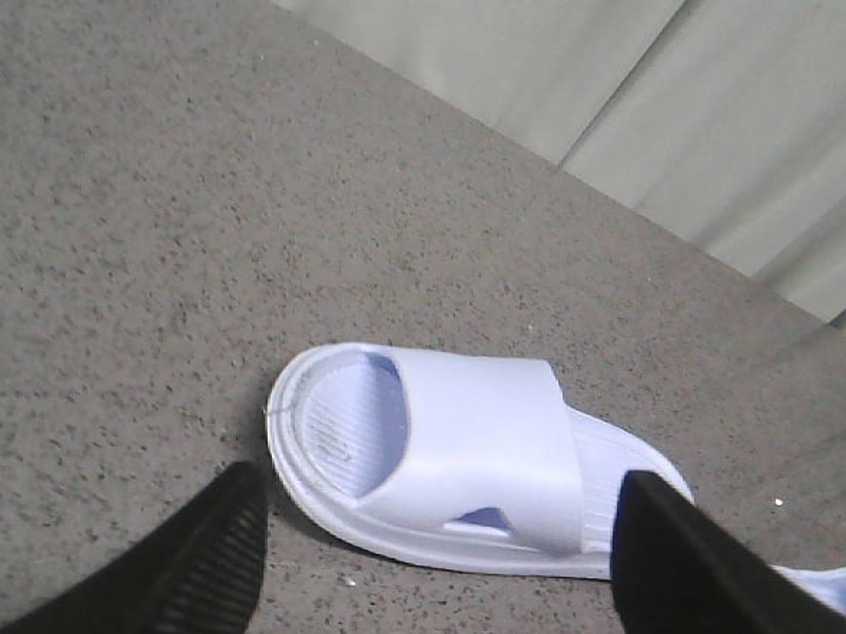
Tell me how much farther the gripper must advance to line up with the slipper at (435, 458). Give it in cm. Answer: 13.6
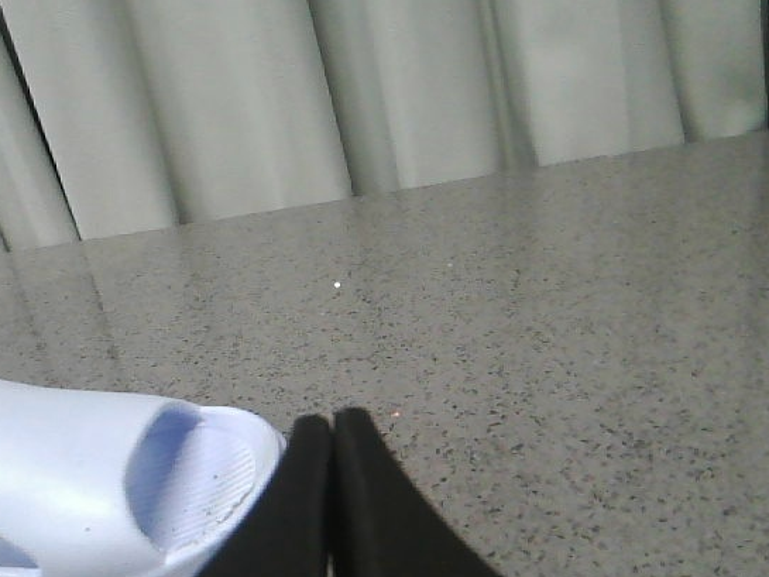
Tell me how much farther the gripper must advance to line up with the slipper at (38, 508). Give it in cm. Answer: 7.7
